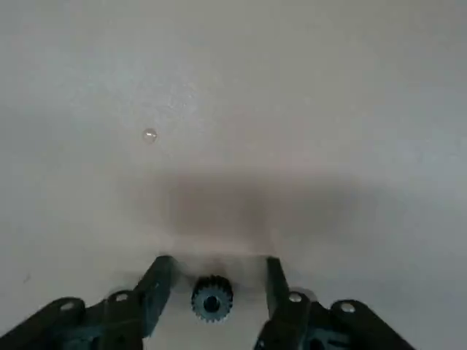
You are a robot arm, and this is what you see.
narrower than 50 millimetres, the gear at (213, 294)? Return JSON.
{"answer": true}

